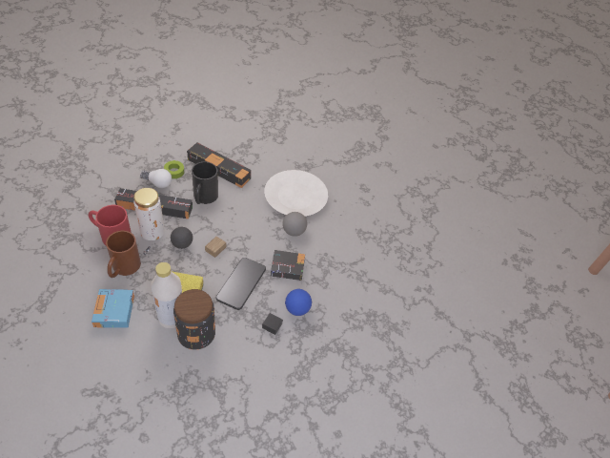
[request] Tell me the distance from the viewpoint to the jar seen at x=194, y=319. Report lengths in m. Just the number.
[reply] 1.13
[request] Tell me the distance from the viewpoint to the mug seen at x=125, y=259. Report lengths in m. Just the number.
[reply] 1.29
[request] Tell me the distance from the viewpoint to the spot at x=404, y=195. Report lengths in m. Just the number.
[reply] 1.61
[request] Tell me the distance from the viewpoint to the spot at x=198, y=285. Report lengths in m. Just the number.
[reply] 1.30
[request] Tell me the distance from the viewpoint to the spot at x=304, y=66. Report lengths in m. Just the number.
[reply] 1.99
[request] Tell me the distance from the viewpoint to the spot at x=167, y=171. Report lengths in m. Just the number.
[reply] 1.51
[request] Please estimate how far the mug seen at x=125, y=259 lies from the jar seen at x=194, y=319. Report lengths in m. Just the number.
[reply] 0.28
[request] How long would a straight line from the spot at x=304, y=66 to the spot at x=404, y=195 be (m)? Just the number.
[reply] 0.69
